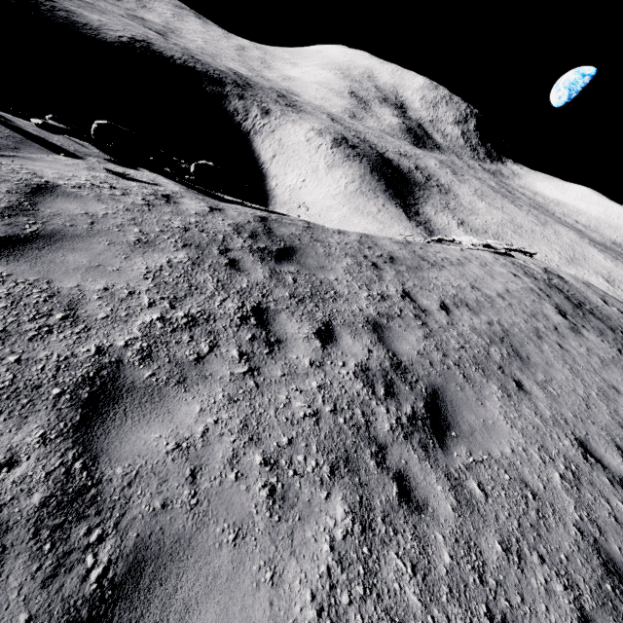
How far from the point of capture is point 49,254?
12.6ft

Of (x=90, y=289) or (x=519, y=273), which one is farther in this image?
(x=519, y=273)

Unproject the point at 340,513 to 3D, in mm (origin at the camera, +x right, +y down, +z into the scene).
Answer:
(258, 1814, 2797)

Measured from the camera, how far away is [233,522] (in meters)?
2.42

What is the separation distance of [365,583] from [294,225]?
7254 millimetres

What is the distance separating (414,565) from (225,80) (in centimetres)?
10059

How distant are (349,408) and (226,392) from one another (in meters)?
1.51

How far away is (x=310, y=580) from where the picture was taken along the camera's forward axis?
2328 millimetres

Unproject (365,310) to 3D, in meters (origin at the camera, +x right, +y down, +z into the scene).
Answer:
(1.03, -0.03, 5.92)

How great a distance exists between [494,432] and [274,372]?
3377mm

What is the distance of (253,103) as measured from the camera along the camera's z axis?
77562 millimetres

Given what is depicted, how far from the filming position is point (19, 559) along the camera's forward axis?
1854 millimetres

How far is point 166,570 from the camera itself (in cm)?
206

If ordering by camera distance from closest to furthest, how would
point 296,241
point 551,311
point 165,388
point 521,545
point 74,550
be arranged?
1. point 74,550
2. point 165,388
3. point 521,545
4. point 296,241
5. point 551,311

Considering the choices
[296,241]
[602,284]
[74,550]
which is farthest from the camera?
[602,284]

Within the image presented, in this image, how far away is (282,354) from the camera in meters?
4.08

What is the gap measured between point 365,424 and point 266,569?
1822 millimetres

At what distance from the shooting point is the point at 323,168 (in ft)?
238

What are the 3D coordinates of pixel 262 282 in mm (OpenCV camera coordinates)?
(-827, -483, 5238)

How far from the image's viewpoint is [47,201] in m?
4.65

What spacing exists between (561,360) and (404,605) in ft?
26.0

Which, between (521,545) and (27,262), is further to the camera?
(27,262)

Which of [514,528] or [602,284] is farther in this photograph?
[602,284]
